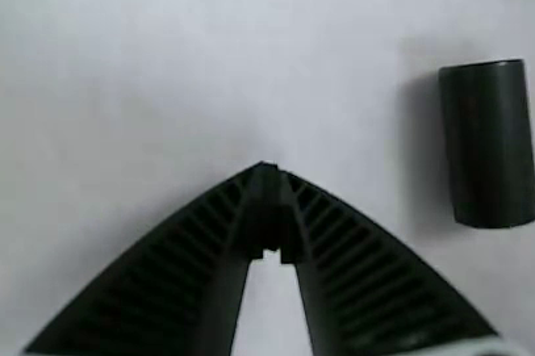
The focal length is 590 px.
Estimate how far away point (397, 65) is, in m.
0.138
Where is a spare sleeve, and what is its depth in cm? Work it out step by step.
Location: (489, 145)
Opposite edges: (480, 64), (497, 228)
Size in the image = sqrt((497 - 480)**2 + (228 - 64)**2) = 165 px
Actual size ~ 3.5 cm
Depth = focal length * actual size / size in the image = 590 * 3.5 / 165 = 12.5 cm
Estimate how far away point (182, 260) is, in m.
0.099
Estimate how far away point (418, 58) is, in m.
0.138
